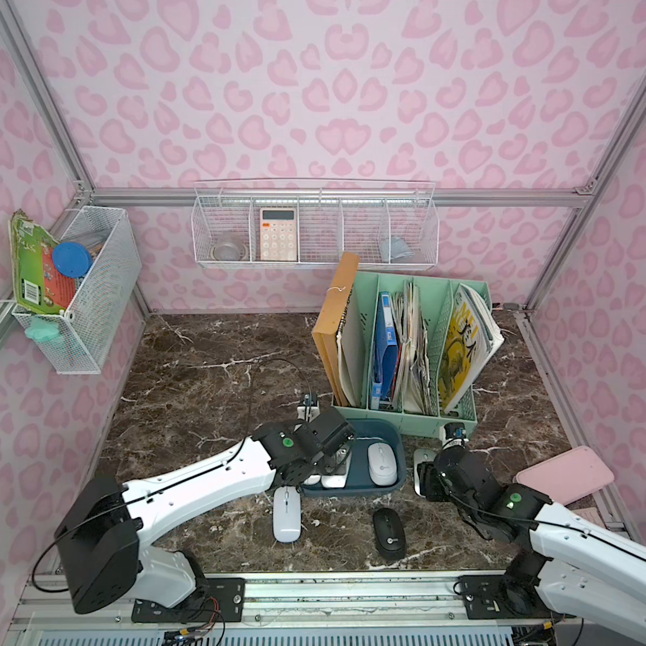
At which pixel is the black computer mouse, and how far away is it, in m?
(390, 537), 0.794 m
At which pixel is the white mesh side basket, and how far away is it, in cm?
(79, 339), 73.7 cm
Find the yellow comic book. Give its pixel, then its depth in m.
(474, 335), 0.855 m
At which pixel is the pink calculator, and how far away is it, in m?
(278, 233), 0.959 m
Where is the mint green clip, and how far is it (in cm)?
(41, 329), 64.2 cm
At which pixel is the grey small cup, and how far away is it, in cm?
(399, 249), 102.2 cm
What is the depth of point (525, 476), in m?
0.88
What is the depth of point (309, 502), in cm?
86.7
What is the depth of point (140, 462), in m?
0.93
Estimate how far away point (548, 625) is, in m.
0.71
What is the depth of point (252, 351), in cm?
113.3
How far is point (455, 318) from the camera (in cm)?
93.5
